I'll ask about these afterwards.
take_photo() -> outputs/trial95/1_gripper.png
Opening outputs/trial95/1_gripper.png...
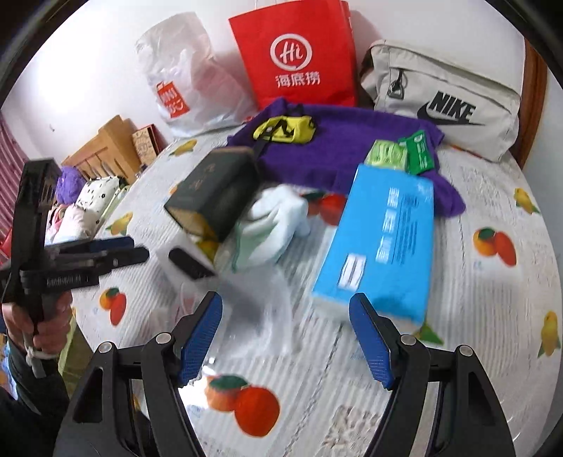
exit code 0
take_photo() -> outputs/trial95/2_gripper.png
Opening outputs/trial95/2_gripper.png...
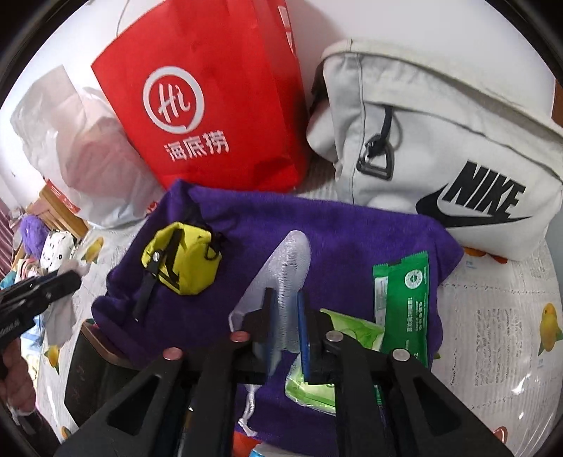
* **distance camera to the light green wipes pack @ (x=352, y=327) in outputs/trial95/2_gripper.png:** 13.8 centimetres.
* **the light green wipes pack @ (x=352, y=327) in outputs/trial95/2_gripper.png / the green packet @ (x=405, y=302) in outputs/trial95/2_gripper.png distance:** 5.2 centimetres.
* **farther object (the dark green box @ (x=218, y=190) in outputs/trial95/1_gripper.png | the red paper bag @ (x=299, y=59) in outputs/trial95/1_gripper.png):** The red paper bag.
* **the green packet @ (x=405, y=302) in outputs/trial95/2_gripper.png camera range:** 15.0 centimetres.
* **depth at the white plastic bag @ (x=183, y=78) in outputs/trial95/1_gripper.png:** 32.2 centimetres.
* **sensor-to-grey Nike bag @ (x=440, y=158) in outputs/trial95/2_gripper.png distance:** 13.3 centimetres.
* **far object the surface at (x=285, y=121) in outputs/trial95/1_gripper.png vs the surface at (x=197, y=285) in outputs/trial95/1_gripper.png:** The surface at (x=285, y=121) in outputs/trial95/1_gripper.png.
